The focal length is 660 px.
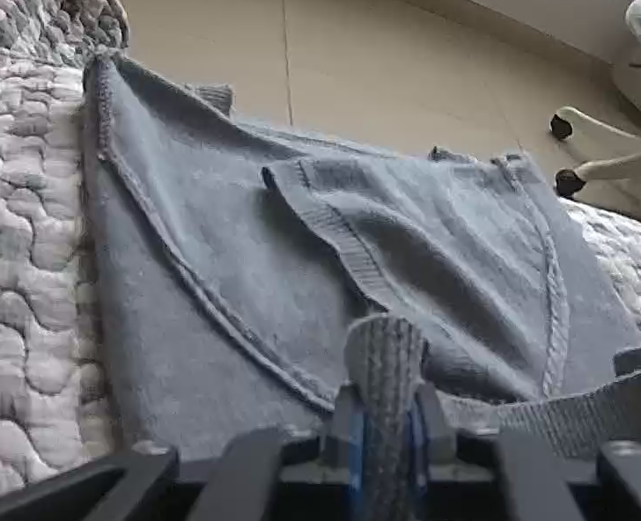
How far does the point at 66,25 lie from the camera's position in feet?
1.563

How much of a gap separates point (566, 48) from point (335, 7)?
0.966 m

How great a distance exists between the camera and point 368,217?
0.302m

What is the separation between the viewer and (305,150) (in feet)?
1.159

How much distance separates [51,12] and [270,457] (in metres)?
0.479

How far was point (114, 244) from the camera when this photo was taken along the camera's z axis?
24.1 centimetres

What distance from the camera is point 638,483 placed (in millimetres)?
75

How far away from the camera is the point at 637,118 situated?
84.52 inches

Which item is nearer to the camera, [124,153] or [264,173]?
[124,153]

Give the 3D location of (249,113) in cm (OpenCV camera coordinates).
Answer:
(-13.8, -27.9, 123.2)

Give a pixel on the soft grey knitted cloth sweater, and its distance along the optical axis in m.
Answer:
(250, 260), 0.272 m

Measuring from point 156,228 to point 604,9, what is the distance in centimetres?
235.2

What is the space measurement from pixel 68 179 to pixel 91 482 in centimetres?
20.6

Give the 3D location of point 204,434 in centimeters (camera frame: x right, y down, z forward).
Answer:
(-3.7, 5.5, 20.1)

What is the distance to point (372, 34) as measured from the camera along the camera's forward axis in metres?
1.741

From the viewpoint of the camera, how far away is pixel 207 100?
359mm

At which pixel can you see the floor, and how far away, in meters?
(355, 38), 1.686 meters

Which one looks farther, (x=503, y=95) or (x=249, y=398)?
(x=503, y=95)

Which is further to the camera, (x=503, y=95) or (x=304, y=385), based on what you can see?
(x=503, y=95)
